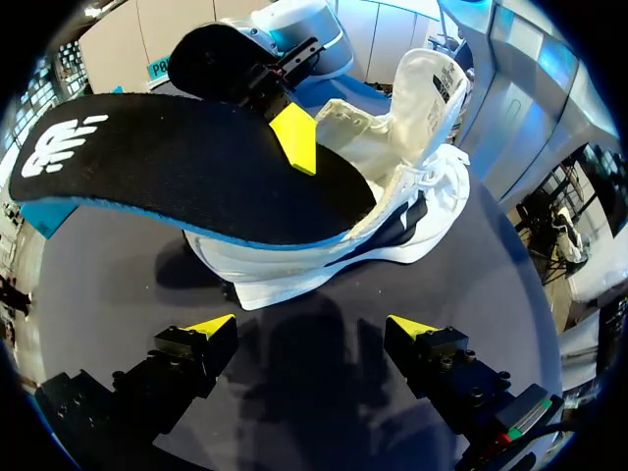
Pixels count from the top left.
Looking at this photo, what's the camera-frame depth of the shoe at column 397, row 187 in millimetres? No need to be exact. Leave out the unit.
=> 98
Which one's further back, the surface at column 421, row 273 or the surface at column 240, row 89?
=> surface at column 421, row 273
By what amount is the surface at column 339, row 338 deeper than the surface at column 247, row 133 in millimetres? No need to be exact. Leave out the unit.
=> 70
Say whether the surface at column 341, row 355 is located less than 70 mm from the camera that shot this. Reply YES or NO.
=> NO
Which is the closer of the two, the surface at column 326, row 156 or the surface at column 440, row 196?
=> surface at column 326, row 156
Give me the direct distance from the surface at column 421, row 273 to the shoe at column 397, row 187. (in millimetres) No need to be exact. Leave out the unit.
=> 123
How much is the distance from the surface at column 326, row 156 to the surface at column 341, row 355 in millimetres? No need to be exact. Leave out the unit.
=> 150
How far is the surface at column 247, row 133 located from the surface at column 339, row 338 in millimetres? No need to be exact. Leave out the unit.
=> 158
